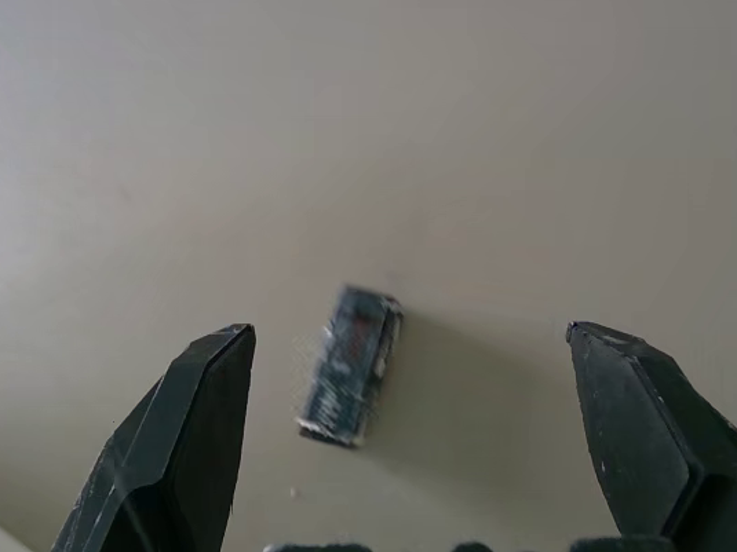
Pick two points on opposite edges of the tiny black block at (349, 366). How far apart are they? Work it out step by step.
True span ≈ 1.9 cm
Endpoints: (319, 356), (383, 378)
Apparent span = √((383 - 319)² + (378 - 356)²) = 68 px
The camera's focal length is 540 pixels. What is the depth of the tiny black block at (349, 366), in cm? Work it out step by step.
Distance from the camera = focal length × true span / apparent span = 540 × 1.9 / 68 = 15.1 cm
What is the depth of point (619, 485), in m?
0.095
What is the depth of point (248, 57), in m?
0.192
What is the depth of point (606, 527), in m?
0.135
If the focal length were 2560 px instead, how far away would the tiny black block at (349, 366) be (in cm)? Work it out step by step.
Distance from the camera = focal length × true span / apparent span = 2560 × 1.9 / 68 = 71.5 cm
